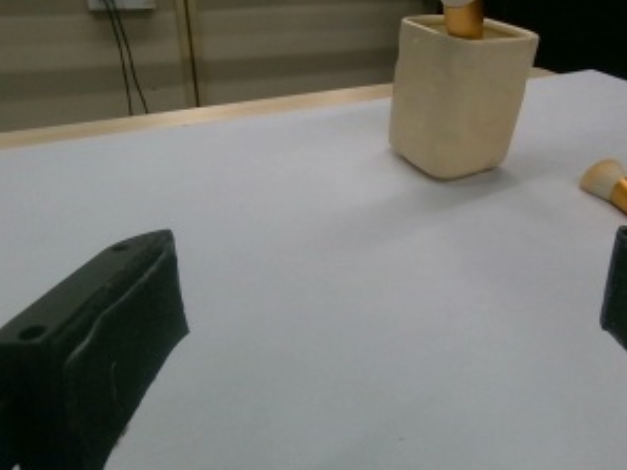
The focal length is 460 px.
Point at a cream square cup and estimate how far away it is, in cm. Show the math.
Position in the image: (459, 83)
Edges: (452, 177), (468, 41)
Apparent span = sqrt((468 - 452)^2 + (177 - 41)^2) = 137 px
Real span: about 10.1 cm
Depth = focal length * real span / apparent span = 460 * 10.1 / 137 = 33.9 cm
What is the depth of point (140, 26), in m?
1.313
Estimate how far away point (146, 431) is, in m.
0.174
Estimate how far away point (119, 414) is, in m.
0.071
